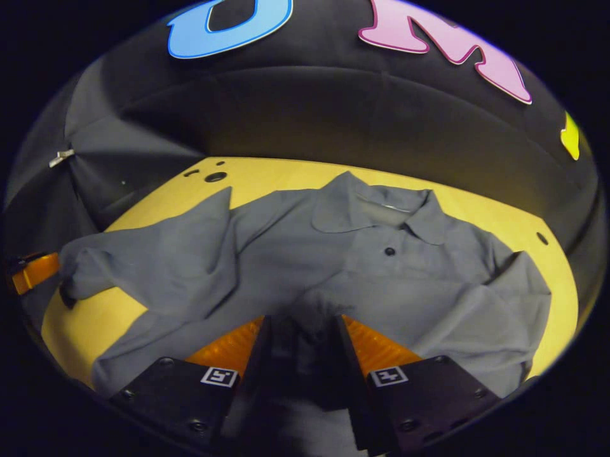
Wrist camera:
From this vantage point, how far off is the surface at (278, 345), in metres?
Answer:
0.152
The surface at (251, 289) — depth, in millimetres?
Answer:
204
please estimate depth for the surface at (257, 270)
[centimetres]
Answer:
22.6
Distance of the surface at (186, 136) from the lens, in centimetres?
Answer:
42.7
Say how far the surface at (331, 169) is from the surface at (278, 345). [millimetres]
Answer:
407
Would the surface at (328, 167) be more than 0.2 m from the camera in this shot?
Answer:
Yep.
